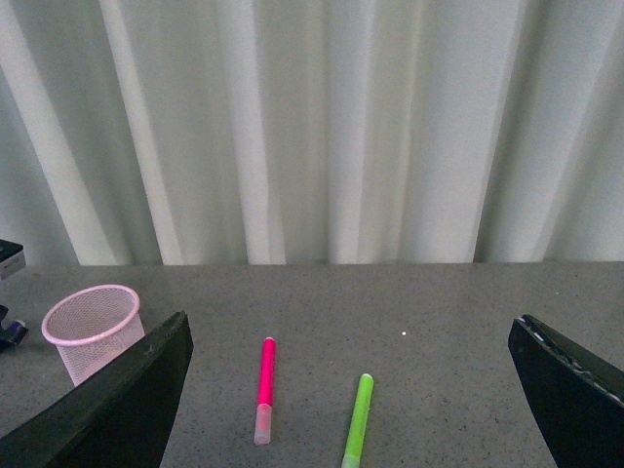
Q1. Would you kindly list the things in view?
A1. Pink cup, pink marker-like stick, green marker-like stick, grey curtain, dark surface, black gripper fingers, partly visible black device

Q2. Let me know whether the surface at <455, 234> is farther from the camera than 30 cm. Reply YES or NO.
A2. YES.

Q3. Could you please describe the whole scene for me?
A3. A dark, speckled surface sits in front of a pale grey curtain, with a light pink cup standing towards the left and two slim, brightly coloured sticks lying near the middle. Two black gripper fingers reach in from the lower left and right. Part of a dark device is visible at the far left edge.

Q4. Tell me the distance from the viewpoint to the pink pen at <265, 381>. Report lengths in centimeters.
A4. Estimated at 42.0 cm.

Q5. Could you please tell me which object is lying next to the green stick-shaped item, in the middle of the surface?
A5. A bright pink stick-shaped item with a paler end is lying next to it.

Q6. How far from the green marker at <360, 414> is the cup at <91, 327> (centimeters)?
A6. Around 30.2 cm, point to point.

